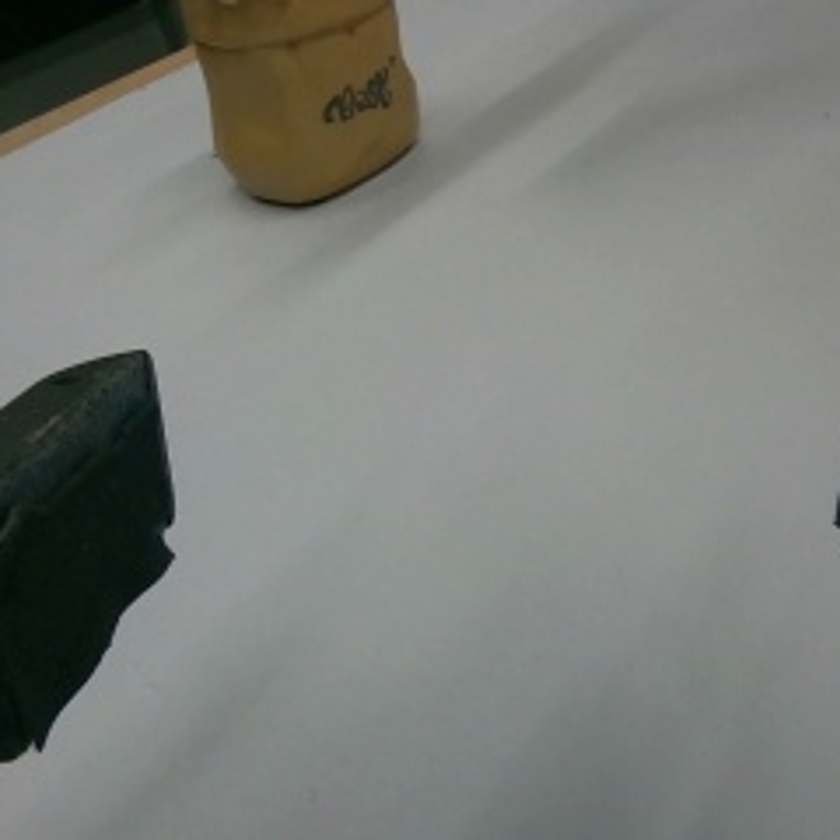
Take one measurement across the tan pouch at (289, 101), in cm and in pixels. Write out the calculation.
Actual size ~ 7.8 cm
Edge pixels: (211, 101), (414, 101)
Size in pixels = 414 - 211 = 203 px
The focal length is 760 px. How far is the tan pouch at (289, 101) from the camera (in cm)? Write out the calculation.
Depth = focal length * actual size / size in pixels = 760 * 7.8 / 203 = 29.2 cm
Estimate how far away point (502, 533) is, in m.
0.174
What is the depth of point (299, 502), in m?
0.190
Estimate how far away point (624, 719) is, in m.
0.139
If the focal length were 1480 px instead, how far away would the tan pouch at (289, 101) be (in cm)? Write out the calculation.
Depth = focal length * actual size / size in pixels = 1480 * 7.8 / 203 = 56.9 cm
